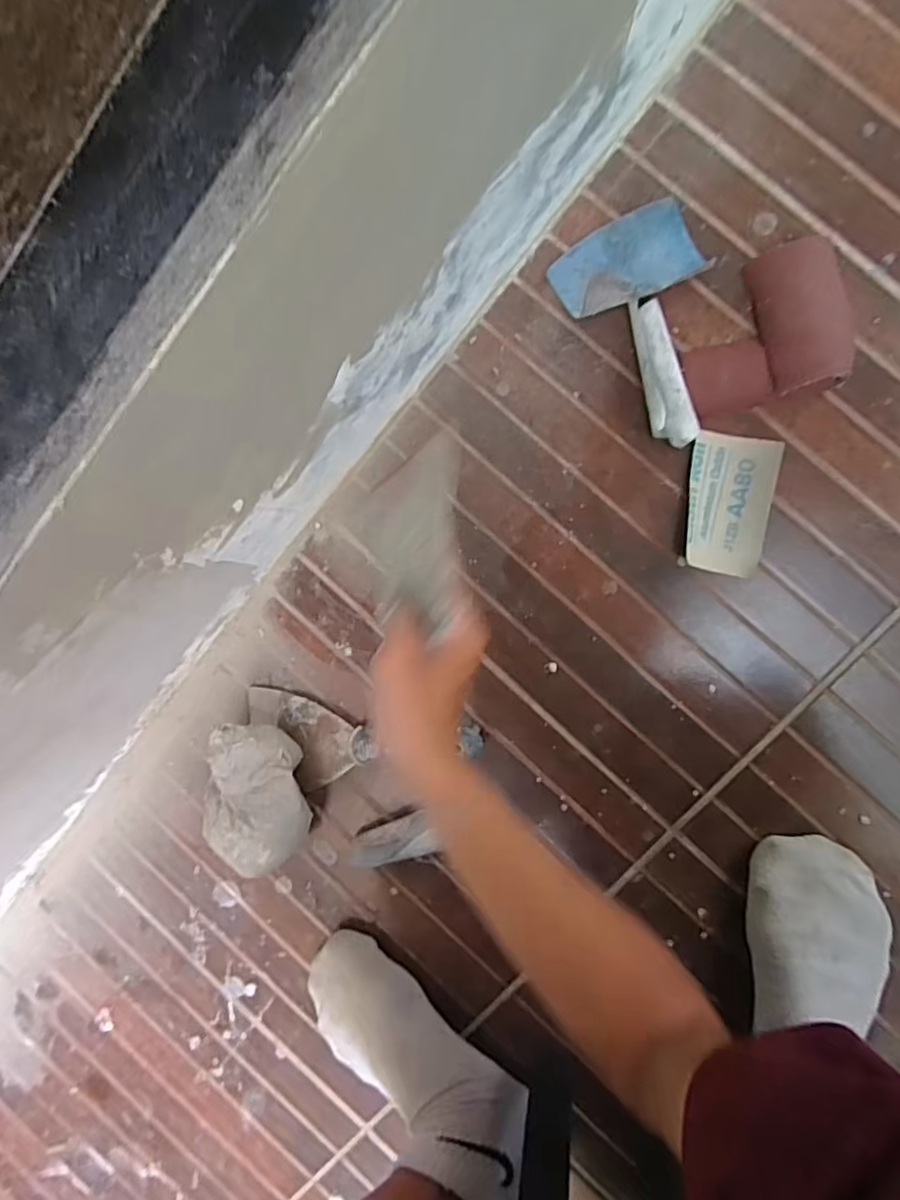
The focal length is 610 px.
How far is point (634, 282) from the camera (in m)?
0.42
